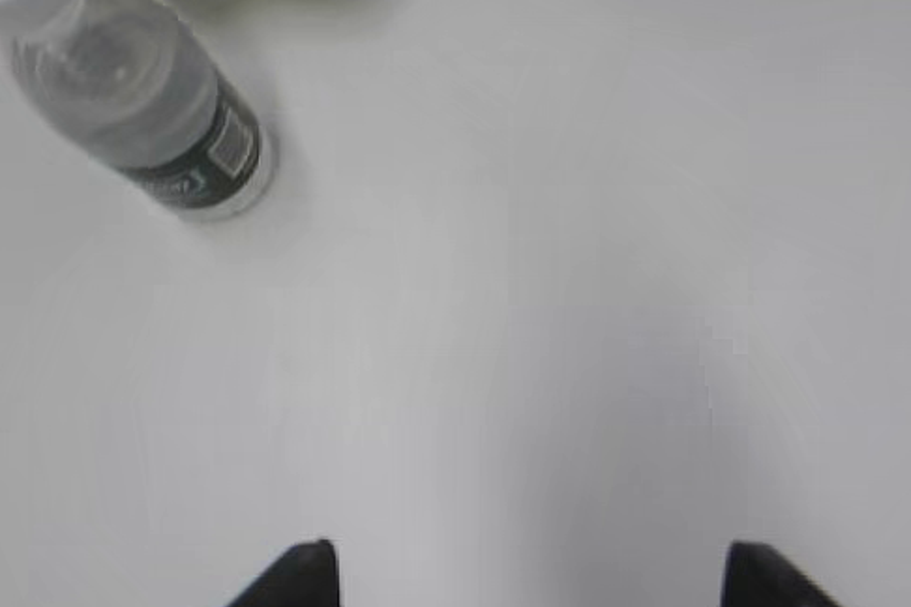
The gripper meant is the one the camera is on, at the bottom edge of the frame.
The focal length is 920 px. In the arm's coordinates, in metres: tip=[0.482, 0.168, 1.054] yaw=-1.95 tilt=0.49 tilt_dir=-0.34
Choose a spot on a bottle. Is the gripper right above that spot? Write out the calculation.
Bottle: pixel (105, 62)
Where the gripper would land: (527, 514)
Error right in the image ≈ -0.137 m
Error up in the image ≈ 0.148 m
Image right, in the arm's axes = (cos(yaw), sin(yaw)) = (cos(-1.95), sin(-1.95)) = (-0.370, -0.929)
Image up, in the arm's axes = (-sin(yaw), cos(yaw)) = (0.929, -0.370)
Move = error right × image right + error up × image up = -0.137 × (-0.370, -0.929) + 0.148 × (0.929, -0.370) = (0.188, 0.073) m
New position = tip + move = (0.482, 0.168) + (0.188, 0.073) = (0.670, 0.241) m
Length of the move = √(0.188² + 0.073²) = 0.202 m
Lined up (within 0.02 m)? 0.202 ≥ 0.02, so no
